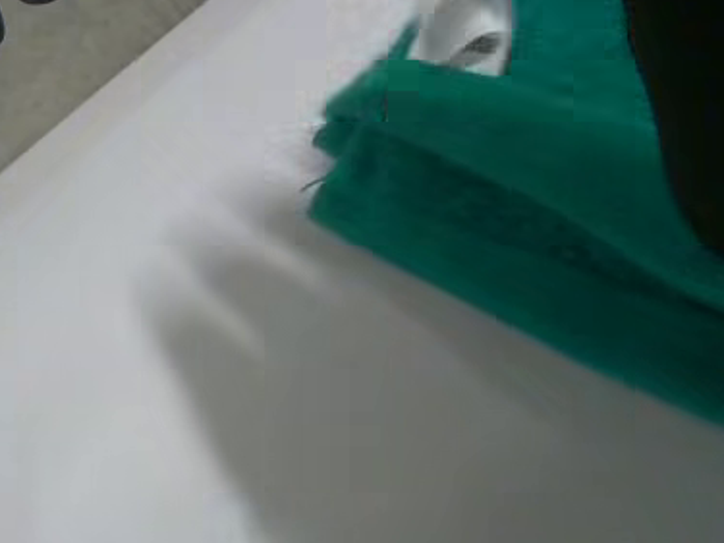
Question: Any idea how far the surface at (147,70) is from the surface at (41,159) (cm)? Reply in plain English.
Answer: In the real scene, the surface at (147,70) and the surface at (41,159) are separated by 10.0 centimeters, point to point.

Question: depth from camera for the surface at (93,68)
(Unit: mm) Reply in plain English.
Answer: The surface at (93,68) sits 582 millimeters from the camera.

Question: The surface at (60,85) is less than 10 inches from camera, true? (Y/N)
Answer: N

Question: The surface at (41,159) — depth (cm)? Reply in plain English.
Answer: Seen from the camera, the surface at (41,159) lies at a depth of 51.0 centimeters.

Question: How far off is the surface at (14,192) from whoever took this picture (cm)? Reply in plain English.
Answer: The surface at (14,192) is at a depth of 48.6 centimeters.

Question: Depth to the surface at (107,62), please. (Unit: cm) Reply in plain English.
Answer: The surface at (107,62) has a depth from the camera of 58.6 centimeters.

